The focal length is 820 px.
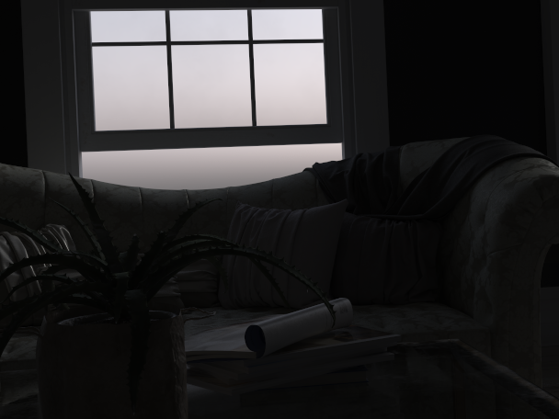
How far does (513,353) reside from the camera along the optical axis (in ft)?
9.14

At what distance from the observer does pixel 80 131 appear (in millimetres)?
4269

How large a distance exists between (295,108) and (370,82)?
424 millimetres

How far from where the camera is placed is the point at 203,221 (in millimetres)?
3701

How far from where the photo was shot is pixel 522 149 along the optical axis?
10.5 ft

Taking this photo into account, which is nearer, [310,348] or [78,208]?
[310,348]

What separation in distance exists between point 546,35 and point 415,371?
338 cm

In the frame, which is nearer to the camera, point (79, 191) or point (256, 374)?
point (79, 191)

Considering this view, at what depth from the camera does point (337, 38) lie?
4.35 m

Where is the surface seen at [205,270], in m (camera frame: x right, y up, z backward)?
(-0.31, -0.26, -3.51)

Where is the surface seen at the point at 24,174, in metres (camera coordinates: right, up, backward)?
(-1.11, 0.16, -3.68)

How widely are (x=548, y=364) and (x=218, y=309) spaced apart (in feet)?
5.76

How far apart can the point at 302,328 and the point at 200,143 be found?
2.99 m

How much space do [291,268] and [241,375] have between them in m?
0.33

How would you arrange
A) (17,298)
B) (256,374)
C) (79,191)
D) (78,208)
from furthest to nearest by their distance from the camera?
(78,208) → (17,298) → (256,374) → (79,191)

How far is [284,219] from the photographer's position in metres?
3.41

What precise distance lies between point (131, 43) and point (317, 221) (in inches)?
63.1

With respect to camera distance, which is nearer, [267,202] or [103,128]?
[267,202]

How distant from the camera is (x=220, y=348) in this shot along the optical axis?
1374 millimetres

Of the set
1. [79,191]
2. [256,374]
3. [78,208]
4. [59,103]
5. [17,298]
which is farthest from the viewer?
[59,103]

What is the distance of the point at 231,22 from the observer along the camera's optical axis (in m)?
4.34

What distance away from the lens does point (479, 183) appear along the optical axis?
3.17m

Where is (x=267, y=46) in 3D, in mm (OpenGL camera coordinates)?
(-65, 871, -4354)
